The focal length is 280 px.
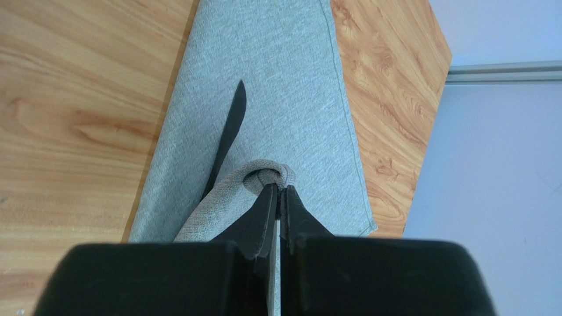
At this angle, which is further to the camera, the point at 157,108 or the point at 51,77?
the point at 157,108

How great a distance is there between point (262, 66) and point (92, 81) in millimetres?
127

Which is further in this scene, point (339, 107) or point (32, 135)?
point (339, 107)

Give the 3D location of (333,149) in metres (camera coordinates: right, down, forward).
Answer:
(0.066, -0.009, 0.331)

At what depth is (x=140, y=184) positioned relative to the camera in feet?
0.617

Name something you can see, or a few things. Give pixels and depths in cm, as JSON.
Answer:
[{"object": "napkin", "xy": [284, 79], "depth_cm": 25.9}, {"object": "knife", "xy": [228, 135], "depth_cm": 22.8}]

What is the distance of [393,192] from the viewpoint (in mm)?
477

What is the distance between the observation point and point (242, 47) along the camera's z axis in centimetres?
22.2

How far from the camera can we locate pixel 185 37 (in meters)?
0.192

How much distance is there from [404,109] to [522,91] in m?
0.275

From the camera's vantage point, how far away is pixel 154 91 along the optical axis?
0.184m

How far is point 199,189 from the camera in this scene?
21.8cm

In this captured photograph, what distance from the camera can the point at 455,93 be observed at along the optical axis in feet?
1.954

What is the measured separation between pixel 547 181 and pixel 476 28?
0.289 m

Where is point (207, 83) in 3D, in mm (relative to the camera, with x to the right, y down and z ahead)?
(-51, -54, 206)

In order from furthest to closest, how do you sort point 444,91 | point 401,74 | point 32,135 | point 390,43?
point 444,91 → point 401,74 → point 390,43 → point 32,135

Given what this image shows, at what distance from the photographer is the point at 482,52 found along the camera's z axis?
20.81 inches

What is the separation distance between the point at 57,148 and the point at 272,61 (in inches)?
6.63
